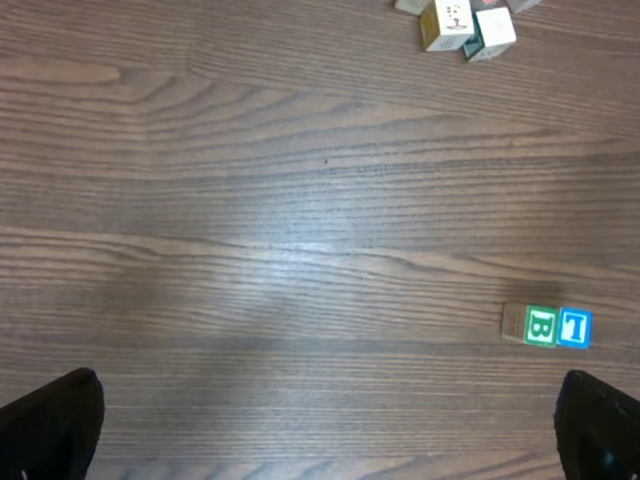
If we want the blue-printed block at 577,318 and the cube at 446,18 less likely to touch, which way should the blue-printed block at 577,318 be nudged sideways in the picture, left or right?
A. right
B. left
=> A.
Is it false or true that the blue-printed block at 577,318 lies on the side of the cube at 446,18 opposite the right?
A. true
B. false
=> B.
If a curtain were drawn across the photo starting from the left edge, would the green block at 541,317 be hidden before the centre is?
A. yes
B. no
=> B.
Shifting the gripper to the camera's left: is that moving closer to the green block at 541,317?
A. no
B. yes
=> A.
